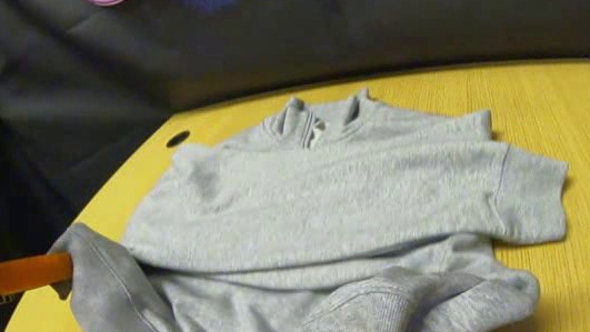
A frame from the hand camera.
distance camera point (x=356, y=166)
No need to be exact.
13 in

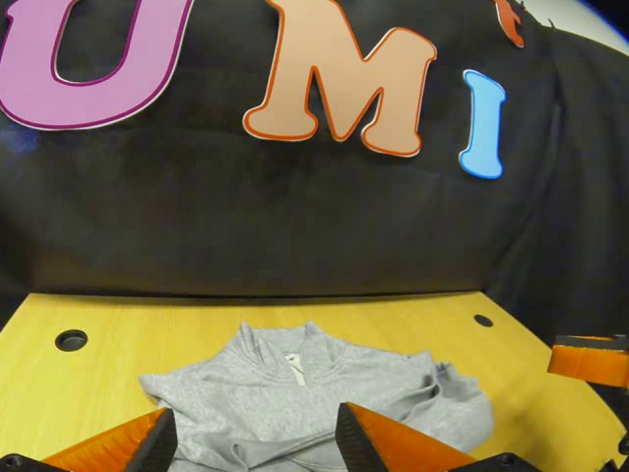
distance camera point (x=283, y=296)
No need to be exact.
22 in

